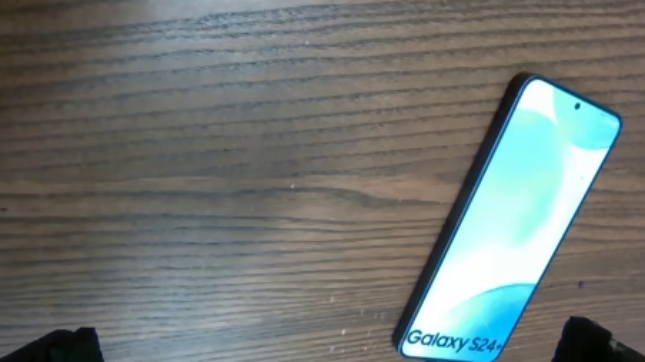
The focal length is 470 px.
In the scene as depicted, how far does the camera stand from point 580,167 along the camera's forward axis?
0.804ft

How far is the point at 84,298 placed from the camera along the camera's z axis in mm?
181

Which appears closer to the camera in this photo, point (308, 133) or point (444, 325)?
point (308, 133)

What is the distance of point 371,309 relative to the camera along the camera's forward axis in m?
0.239

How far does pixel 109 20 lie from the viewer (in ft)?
0.500

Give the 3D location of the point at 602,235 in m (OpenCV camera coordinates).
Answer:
(0.172, 0.034, 0.287)

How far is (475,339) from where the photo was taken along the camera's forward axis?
0.263 meters

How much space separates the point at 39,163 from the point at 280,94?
9.0 cm

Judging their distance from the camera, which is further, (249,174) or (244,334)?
(244,334)

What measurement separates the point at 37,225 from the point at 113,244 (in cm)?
2.7

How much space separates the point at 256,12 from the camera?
0.554 ft

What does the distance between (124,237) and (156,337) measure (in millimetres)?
50

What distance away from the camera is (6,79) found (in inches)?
5.80

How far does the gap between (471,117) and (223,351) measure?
0.525 ft

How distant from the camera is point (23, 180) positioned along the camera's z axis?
15.9 cm

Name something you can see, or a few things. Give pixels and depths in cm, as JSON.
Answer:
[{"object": "phone", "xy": [510, 225], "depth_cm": 24.2}]

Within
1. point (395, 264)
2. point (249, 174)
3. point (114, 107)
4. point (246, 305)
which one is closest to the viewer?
point (114, 107)

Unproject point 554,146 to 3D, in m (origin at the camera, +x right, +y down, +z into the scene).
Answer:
(0.116, -0.017, 0.234)
